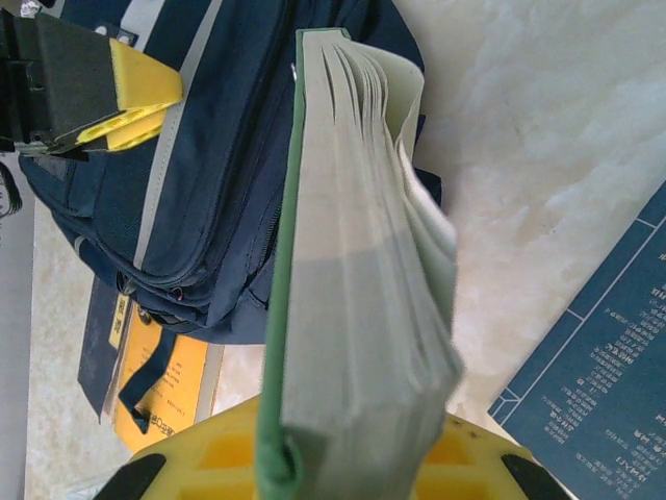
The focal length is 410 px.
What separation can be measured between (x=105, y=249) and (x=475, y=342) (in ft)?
0.924

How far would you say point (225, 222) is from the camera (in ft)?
0.846

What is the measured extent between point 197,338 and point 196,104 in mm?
176

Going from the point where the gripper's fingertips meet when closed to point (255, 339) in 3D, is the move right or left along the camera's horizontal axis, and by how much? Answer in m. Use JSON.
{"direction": "left", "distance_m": 0.054}

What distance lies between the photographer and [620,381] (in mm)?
175

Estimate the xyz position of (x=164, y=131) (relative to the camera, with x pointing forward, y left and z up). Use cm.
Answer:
(27.0, 11.2, 8.1)

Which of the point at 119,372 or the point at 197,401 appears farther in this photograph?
the point at 119,372

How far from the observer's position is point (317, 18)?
0.777 ft

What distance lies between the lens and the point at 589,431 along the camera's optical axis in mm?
180

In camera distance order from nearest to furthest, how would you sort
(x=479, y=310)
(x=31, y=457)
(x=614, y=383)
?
(x=614, y=383) → (x=479, y=310) → (x=31, y=457)

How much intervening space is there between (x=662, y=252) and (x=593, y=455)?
0.093m

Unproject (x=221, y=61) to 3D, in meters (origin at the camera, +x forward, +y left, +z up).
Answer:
(0.256, 0.071, 0.121)

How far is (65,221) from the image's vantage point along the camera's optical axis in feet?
1.351

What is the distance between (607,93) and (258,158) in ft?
0.613

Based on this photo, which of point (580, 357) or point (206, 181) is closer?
point (580, 357)

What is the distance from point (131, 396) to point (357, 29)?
36.2 cm

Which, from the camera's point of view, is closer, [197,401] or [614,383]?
[614,383]

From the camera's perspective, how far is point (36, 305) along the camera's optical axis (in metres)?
0.678

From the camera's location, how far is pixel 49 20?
0.195 meters

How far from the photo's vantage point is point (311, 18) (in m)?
0.238

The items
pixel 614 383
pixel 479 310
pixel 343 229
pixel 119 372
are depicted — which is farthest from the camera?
pixel 119 372

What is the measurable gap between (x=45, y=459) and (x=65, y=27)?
2.094ft

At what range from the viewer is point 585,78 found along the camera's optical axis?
203 mm

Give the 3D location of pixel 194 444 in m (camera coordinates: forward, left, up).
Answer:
(0.067, 0.023, -0.031)

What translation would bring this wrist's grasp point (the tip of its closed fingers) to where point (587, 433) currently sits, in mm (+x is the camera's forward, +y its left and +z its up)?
(87, -113, -44)

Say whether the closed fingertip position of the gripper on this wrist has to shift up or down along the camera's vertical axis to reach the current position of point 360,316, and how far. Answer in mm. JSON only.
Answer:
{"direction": "up", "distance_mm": 27}

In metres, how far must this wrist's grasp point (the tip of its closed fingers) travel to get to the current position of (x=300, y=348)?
0.046
